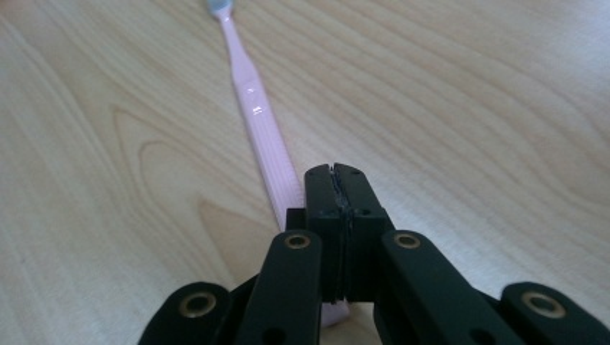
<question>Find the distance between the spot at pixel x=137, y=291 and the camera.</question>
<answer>It's about 11.6 cm away.</answer>
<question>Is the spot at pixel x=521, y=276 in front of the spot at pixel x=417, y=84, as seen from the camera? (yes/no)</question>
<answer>Yes</answer>
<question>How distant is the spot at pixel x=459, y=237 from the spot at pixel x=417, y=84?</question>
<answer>Around 6.9 cm, point to point.</answer>
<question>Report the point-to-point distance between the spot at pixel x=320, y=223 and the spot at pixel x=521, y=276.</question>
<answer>Around 7.8 cm.</answer>
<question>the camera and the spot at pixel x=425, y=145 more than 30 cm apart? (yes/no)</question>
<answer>No</answer>
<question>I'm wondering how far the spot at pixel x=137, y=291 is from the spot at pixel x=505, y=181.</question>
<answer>14.4 cm or so.</answer>
